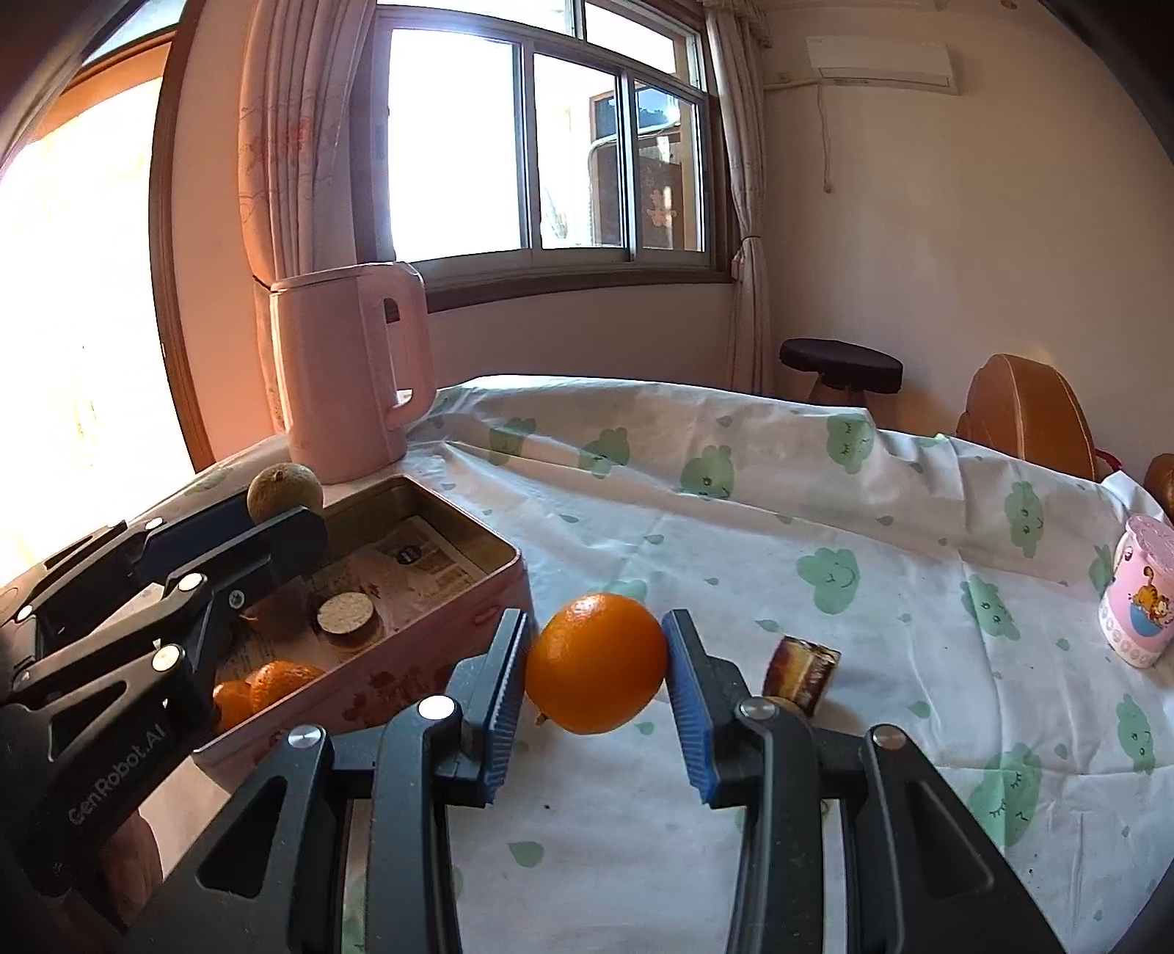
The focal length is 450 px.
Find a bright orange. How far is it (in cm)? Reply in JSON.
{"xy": [596, 665], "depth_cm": 10.0}
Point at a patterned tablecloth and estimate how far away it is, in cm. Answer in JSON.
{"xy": [808, 588], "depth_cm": 25.2}
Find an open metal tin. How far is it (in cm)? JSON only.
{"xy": [470, 533], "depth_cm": 26.0}
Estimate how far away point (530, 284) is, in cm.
130.1
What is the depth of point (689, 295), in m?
1.840
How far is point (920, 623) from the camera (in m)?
0.211
